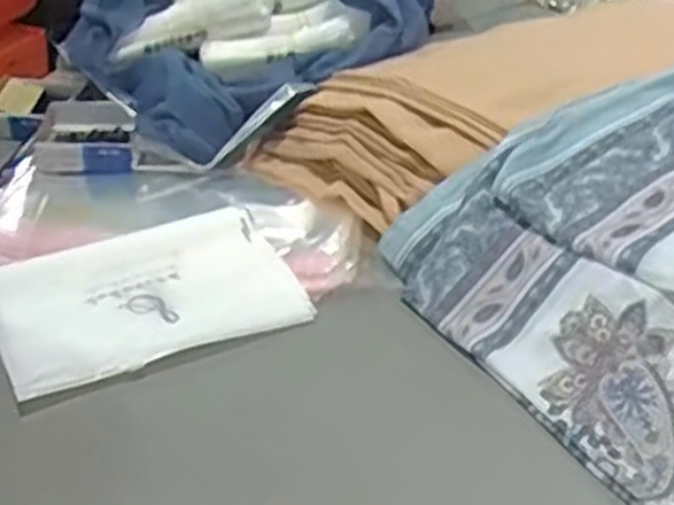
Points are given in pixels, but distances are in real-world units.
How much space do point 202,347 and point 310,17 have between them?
1.898ft

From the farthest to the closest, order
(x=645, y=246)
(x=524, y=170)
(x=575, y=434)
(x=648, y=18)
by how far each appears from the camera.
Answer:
(x=648, y=18)
(x=524, y=170)
(x=645, y=246)
(x=575, y=434)

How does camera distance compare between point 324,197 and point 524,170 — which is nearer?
point 524,170

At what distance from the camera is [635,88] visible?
2.623 feet

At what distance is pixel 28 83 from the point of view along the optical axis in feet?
3.47

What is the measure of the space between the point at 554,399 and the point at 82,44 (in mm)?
680

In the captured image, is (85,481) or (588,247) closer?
(85,481)

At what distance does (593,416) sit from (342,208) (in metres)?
0.33

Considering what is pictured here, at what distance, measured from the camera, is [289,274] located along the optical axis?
2.424 feet

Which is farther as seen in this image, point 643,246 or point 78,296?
point 78,296

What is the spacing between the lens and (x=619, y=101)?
77.9cm

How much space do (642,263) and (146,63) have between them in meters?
0.62

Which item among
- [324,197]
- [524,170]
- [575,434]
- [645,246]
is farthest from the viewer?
[324,197]

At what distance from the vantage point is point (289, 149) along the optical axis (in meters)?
0.91

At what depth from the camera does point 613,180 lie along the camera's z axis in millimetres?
722

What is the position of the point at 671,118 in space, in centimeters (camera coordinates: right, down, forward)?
(29.0, -11.6, 75.5)

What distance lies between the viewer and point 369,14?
1017 millimetres

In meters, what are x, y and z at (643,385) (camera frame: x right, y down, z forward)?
(0.211, 0.091, 0.598)

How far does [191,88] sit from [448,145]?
0.939 feet

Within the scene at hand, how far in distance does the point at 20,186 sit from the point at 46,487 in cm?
36.5

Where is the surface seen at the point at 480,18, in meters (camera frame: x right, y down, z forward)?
(0.222, -0.361, 1.354)

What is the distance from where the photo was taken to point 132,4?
103.8 centimetres

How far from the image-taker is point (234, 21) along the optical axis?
1.03 metres
